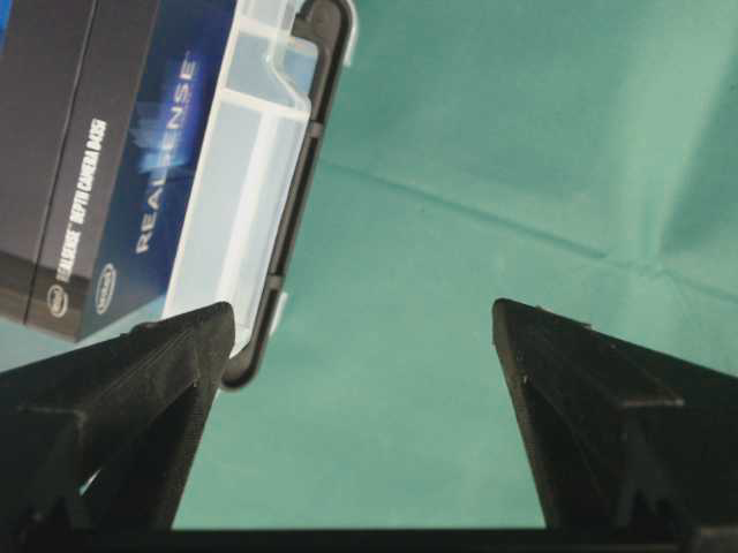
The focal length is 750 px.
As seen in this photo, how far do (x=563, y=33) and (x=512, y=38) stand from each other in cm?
2.3

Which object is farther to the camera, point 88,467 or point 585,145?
point 585,145

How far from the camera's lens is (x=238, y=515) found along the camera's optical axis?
1.386 feet

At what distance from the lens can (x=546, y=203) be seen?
0.366m

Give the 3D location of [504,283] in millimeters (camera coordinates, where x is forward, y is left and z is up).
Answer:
(377, -71, 1)

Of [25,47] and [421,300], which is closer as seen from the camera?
[25,47]

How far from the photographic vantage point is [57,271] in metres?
0.276

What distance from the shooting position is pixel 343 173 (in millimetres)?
376

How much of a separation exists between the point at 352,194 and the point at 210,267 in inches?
6.46

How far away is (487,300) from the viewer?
14.95 inches

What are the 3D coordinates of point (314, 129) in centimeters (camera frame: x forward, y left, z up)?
(27.3, 1.8, 5.7)

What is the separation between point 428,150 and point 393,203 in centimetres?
3.1

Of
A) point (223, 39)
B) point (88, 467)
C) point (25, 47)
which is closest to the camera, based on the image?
point (88, 467)

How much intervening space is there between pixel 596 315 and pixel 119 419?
30.6 cm

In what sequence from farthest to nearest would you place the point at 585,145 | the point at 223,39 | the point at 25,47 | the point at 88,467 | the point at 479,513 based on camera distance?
the point at 479,513, the point at 585,145, the point at 223,39, the point at 25,47, the point at 88,467

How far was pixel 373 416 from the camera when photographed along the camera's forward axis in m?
0.400

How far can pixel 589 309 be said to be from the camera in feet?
1.226

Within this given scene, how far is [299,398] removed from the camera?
403 millimetres

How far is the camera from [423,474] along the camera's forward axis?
1.322 feet

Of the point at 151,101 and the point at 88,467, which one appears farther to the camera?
the point at 151,101

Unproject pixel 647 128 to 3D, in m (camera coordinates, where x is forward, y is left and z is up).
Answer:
(0.353, -0.134, 0.075)

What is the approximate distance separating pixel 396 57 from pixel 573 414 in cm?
27.7

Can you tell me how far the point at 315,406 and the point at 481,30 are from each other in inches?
8.22
